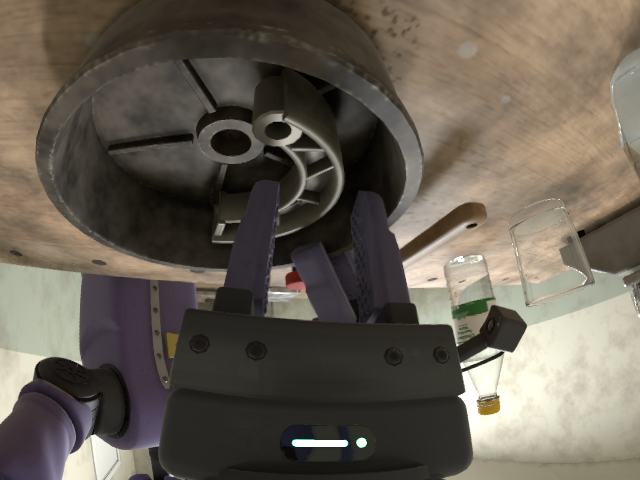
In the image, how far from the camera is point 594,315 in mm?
1993

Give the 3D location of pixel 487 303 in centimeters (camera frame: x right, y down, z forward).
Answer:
(21.3, 8.1, 34.5)

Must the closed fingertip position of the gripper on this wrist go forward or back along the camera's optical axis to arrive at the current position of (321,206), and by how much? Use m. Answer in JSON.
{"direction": "forward", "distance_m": 0.028}

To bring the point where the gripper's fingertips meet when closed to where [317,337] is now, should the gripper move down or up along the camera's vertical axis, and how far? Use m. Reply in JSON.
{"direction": "down", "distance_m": 0.039}

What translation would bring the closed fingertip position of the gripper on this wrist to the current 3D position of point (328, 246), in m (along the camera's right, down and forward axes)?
(0.006, 0.020, 0.048)

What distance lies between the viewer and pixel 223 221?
0.166m

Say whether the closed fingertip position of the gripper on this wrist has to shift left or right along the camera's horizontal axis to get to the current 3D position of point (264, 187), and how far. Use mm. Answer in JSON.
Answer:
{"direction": "left", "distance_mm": 20}

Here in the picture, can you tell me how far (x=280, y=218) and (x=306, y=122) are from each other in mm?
87

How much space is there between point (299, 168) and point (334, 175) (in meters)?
0.017

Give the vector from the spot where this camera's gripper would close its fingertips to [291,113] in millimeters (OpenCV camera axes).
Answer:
(-8, -25, -35)

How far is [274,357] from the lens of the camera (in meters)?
0.063

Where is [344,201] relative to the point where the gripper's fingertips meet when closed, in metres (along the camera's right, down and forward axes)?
(0.015, -0.005, 0.046)

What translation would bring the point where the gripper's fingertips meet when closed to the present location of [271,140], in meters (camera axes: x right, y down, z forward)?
(-0.017, -0.020, -0.021)

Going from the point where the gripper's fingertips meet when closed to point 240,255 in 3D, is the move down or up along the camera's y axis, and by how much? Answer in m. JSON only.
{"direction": "down", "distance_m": 0.022}

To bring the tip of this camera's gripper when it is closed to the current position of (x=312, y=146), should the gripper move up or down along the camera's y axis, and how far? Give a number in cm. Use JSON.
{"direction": "up", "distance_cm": 2.0}

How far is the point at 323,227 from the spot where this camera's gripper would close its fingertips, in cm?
5.4

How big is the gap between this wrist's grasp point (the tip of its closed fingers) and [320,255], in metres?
0.043

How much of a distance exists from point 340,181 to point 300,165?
0.019 metres

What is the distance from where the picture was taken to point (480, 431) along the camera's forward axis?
9.594 feet

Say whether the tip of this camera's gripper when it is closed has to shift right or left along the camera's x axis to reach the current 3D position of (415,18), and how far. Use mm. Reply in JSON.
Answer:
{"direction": "right", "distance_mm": 38}
